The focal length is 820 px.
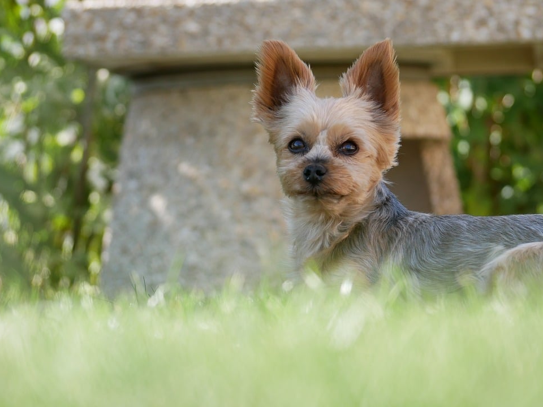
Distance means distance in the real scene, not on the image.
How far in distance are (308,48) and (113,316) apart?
110 inches

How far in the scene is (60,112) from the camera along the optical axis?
727 cm

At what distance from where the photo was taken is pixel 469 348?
2279 mm

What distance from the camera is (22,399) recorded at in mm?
2050

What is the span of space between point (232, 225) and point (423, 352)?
12.0ft

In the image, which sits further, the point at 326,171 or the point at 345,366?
the point at 326,171

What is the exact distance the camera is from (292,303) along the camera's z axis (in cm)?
306

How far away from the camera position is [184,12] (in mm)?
5435

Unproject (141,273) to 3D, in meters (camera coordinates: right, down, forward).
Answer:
(-0.95, 0.51, 5.97)

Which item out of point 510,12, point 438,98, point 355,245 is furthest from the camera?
point 438,98

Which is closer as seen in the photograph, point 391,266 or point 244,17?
point 391,266

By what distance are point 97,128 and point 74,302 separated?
4.12m

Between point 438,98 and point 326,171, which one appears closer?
point 326,171

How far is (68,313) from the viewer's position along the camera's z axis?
10.7 ft

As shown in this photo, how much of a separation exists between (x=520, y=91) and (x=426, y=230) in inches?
165

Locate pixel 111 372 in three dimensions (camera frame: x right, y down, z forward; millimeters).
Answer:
(-429, 455, 2204)

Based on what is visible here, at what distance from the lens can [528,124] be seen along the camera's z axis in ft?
25.7

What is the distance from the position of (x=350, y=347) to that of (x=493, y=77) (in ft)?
18.1

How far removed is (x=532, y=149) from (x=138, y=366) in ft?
20.7

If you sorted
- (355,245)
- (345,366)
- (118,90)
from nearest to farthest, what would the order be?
(345,366)
(355,245)
(118,90)

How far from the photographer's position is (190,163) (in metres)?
5.95

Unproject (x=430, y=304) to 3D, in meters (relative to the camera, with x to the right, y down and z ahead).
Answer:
(0.63, 0.40, 3.22)

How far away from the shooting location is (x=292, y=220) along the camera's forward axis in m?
4.01
